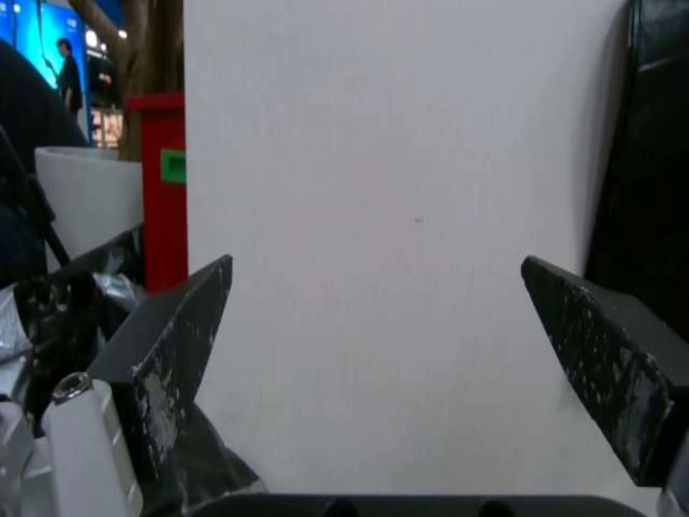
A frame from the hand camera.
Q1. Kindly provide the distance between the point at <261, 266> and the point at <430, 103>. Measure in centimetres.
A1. 23.4 cm.

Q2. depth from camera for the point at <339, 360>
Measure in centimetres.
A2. 42.4 cm.

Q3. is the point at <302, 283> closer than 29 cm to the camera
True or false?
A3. False.

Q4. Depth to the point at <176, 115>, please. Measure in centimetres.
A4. 55.0 cm.

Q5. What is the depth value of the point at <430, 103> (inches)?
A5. 14.4 in.

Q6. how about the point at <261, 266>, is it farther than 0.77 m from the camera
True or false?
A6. False.

